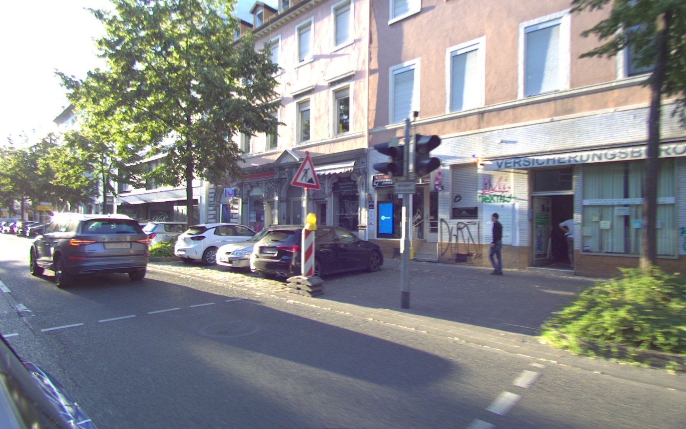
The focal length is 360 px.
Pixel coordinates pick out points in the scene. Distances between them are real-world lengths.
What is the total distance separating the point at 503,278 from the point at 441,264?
308cm

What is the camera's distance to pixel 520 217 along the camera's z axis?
36.1 feet

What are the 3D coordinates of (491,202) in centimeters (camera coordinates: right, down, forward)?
(502, -35, 1163)

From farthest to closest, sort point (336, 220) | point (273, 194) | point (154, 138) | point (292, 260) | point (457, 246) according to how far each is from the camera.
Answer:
point (273, 194)
point (336, 220)
point (154, 138)
point (457, 246)
point (292, 260)

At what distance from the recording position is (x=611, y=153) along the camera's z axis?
9.31 meters

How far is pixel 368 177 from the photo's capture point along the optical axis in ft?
49.2

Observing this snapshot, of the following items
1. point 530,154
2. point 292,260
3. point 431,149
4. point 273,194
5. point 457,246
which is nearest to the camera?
point 431,149

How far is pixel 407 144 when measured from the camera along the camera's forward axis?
13.8 m

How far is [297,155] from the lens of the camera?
59.1 ft

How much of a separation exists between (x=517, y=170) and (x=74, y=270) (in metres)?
11.9

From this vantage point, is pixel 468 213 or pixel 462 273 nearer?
pixel 462 273

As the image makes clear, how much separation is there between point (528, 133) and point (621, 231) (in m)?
3.61

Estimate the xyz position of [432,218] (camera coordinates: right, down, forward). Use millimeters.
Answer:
(3807, 216, 14349)

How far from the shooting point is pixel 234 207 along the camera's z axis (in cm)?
2185

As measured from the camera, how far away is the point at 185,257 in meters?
12.2

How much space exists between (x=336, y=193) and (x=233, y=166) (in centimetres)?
518

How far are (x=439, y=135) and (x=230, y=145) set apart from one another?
8.29m

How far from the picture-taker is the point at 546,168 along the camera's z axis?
10781 millimetres

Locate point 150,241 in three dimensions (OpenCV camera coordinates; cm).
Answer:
(-424, 62, 807)

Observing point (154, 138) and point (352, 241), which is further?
point (154, 138)

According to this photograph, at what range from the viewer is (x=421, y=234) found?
14674mm

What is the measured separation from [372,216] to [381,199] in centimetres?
83

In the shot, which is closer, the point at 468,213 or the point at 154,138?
the point at 468,213
